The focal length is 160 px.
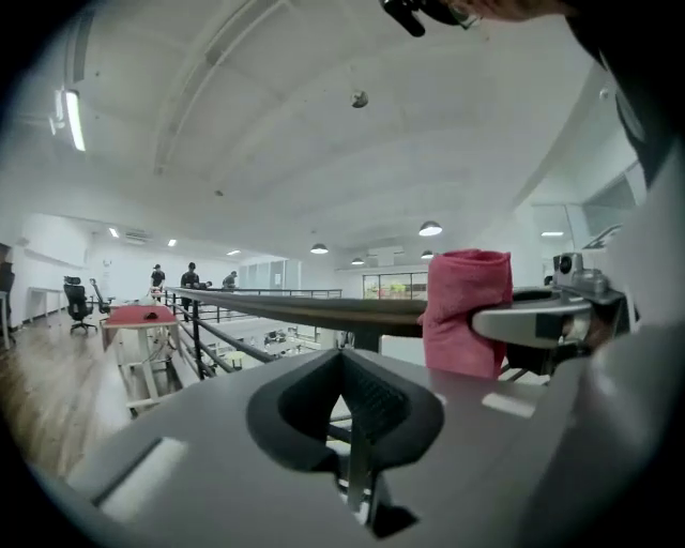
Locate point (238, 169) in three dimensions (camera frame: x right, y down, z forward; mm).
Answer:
(-2016, -2067, 2577)

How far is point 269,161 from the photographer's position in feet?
8.408

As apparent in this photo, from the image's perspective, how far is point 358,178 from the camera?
3119 millimetres

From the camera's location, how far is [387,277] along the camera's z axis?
6.824m

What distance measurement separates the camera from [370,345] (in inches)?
13.15

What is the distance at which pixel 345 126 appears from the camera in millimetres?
2008

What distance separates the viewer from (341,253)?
687.6 centimetres

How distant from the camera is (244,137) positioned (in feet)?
6.350

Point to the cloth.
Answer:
(466, 309)

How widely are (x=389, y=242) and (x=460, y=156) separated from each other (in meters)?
3.826

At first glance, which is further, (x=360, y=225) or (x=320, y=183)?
(x=360, y=225)

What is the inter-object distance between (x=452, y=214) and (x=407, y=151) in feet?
8.563

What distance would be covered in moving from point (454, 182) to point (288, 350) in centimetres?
662.0

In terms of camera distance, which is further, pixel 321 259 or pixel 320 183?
pixel 321 259

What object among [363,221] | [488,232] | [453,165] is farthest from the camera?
[363,221]

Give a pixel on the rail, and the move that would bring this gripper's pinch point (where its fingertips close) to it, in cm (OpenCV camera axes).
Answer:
(310,309), offset (-8.0, 3.8, 28.5)

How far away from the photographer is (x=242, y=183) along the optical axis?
9.761ft

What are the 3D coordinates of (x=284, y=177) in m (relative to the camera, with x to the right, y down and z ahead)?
(-1.170, -2.039, 3.027)

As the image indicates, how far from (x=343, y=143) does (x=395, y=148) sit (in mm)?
920
